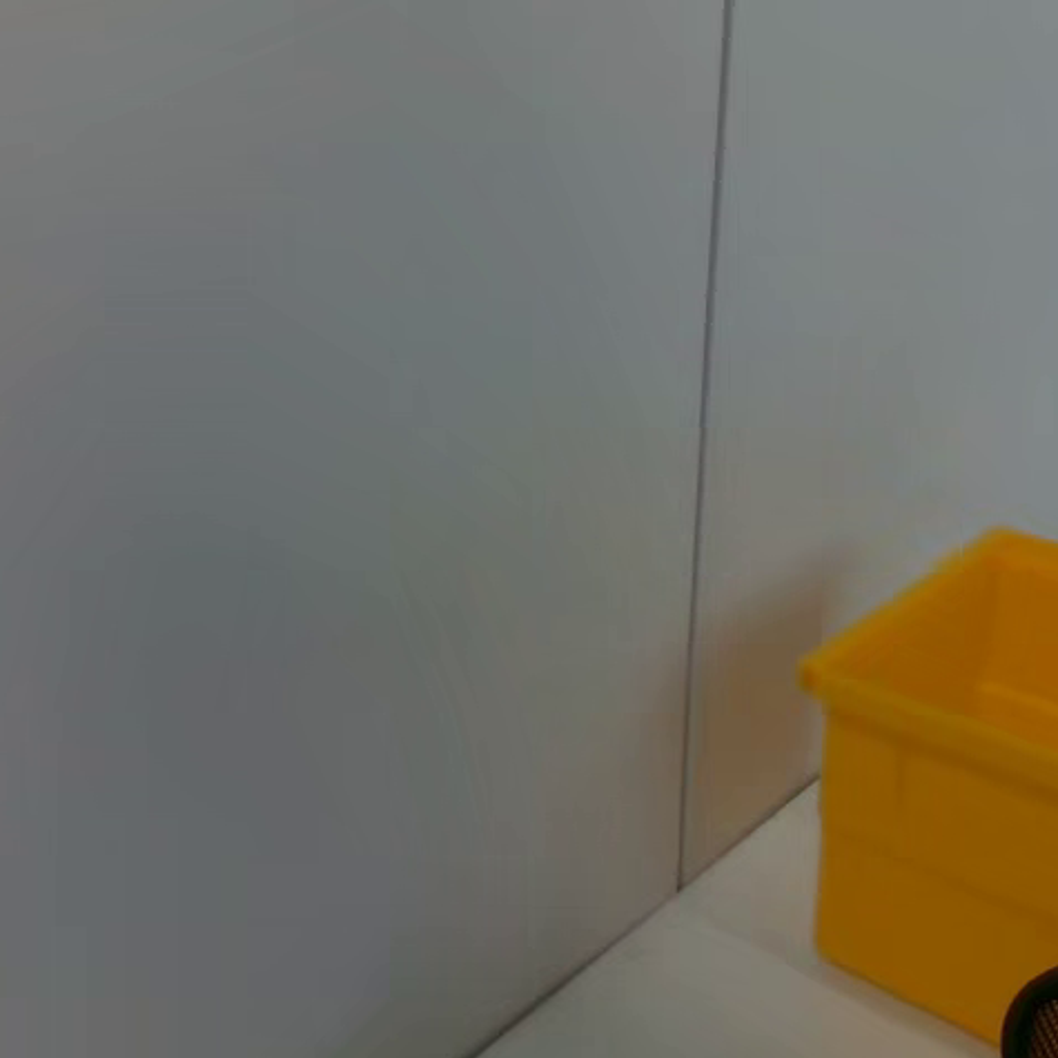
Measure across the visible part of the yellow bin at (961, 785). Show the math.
Physical span ≈ 15.1 cm
Edge pixels: (952, 560), (952, 1019)
Apparent span = 1019 - 560 = 459 px
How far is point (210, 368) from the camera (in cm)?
28.9
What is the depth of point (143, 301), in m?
0.273
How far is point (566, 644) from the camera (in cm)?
41.2
